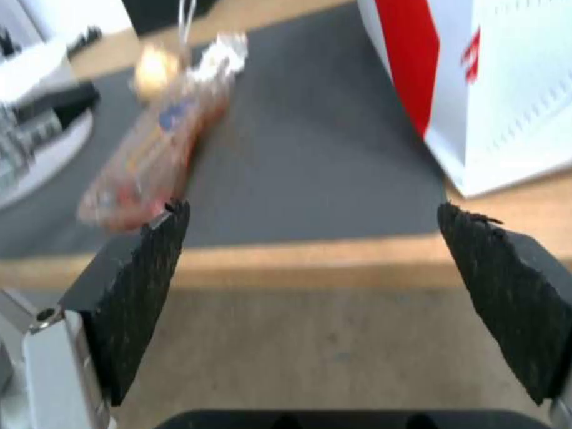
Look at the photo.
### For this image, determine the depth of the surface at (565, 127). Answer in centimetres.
20.1 cm

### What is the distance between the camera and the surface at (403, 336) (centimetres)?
93.4 cm

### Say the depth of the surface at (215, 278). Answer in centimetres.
27.9 cm

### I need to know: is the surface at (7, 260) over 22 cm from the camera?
yes

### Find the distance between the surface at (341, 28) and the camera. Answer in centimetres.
46.1 cm

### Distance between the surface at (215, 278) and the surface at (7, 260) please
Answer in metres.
0.276 m

